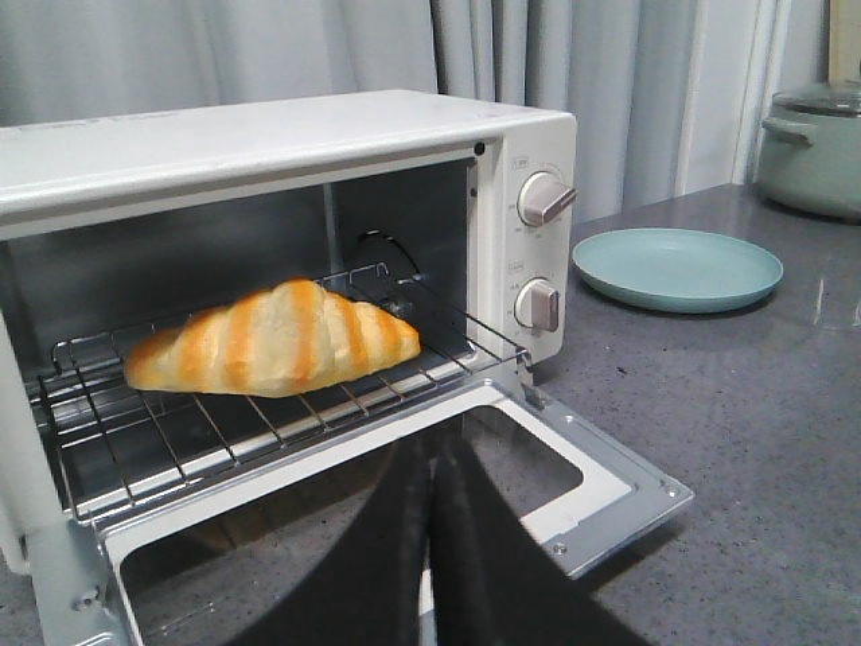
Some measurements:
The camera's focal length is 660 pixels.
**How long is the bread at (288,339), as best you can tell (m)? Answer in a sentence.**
Tip to tip, the bread at (288,339) measures about 0.144 metres.

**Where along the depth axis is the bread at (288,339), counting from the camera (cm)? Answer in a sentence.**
Along the camera's viewing axis, the bread at (288,339) is 34.1 centimetres out.

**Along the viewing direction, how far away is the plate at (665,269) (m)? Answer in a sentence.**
The camera is separated from the plate at (665,269) by 0.683 metres.

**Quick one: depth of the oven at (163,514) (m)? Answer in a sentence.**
The camera is separated from the oven at (163,514) by 0.329 metres.

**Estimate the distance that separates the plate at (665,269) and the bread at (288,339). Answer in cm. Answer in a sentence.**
Measured in 3D, the distance from the plate at (665,269) to the bread at (288,339) is 46.7 centimetres.

